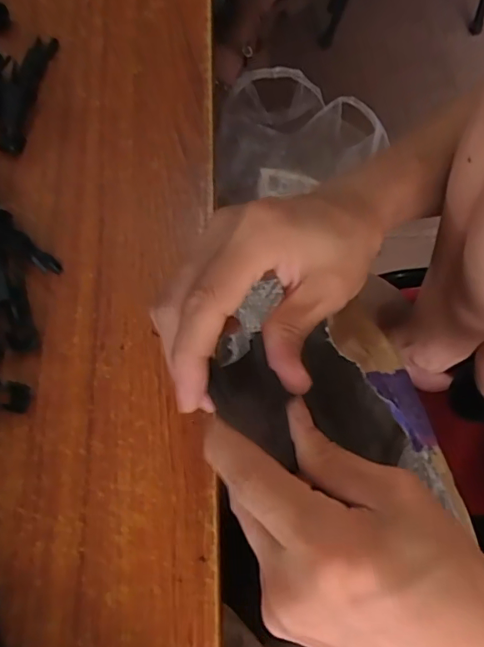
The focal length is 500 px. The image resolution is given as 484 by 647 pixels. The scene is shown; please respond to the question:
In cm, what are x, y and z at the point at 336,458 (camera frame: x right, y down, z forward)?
(3.4, 4.9, 18.4)

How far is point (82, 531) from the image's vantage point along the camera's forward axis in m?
0.242

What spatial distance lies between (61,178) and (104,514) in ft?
0.646

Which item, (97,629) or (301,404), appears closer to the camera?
(301,404)

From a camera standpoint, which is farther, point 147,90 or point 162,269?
point 147,90

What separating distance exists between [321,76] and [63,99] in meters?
1.058

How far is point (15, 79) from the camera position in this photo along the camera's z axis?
0.315 metres

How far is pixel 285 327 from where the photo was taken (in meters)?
0.203

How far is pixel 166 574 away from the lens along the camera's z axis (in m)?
0.235

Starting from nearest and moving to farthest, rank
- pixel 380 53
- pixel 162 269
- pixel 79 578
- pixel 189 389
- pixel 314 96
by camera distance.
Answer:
pixel 189 389 → pixel 79 578 → pixel 162 269 → pixel 314 96 → pixel 380 53

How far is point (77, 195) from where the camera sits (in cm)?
30.3

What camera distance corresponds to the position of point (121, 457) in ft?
0.834

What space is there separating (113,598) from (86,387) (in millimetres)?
101

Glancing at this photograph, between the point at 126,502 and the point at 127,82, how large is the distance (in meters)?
0.259

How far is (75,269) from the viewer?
0.286m

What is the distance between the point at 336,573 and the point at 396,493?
0.040 m

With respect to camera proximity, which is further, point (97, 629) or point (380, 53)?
point (380, 53)

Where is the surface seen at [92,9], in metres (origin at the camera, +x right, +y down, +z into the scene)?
(-0.104, -0.218, 0.353)

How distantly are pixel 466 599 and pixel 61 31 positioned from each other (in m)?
0.389

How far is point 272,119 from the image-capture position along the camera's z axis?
815 millimetres

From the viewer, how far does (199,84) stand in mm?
329

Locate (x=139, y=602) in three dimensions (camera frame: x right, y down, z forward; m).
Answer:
(-0.047, 0.128, 0.231)

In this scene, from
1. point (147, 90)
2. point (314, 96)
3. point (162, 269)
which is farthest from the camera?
point (314, 96)
